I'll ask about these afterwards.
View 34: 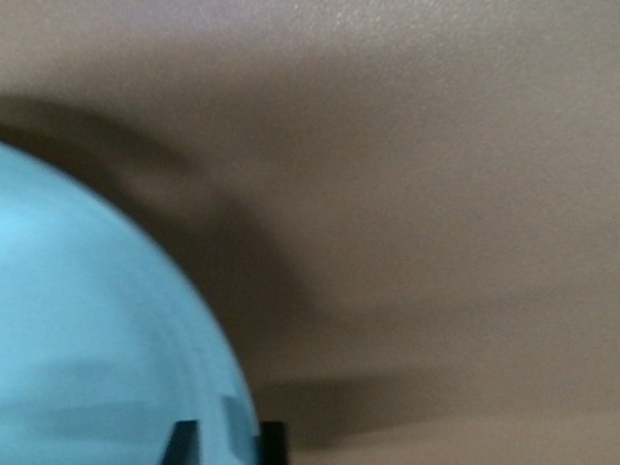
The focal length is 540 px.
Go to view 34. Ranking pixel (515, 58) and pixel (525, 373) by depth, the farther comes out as pixel (525, 373).
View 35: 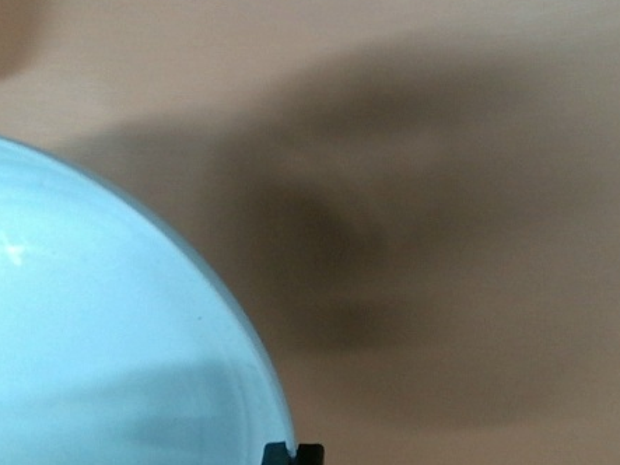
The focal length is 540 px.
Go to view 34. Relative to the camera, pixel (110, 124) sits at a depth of 14.3 centimetres.
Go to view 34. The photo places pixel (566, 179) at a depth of 14.9 centimetres.
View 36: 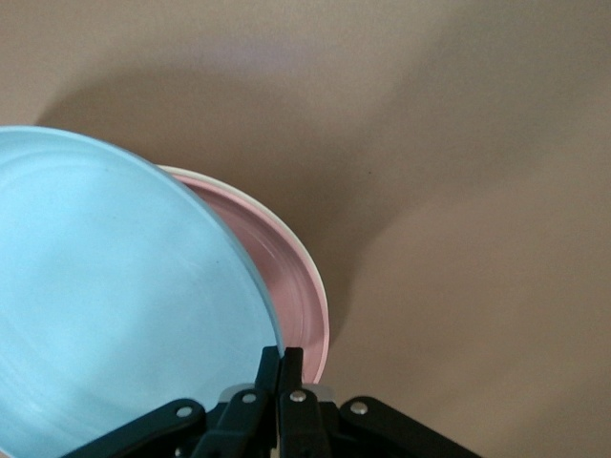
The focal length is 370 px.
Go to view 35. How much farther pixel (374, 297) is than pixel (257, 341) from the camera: 12.4 centimetres.
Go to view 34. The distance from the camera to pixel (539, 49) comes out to 13.9 centimetres.
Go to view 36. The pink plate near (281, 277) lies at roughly 21.9 centimetres from the camera.
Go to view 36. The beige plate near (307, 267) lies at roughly 20.9 centimetres from the camera.
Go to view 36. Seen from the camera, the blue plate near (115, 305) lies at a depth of 18.6 centimetres.
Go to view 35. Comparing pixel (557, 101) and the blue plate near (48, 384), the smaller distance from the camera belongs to the blue plate near (48, 384).
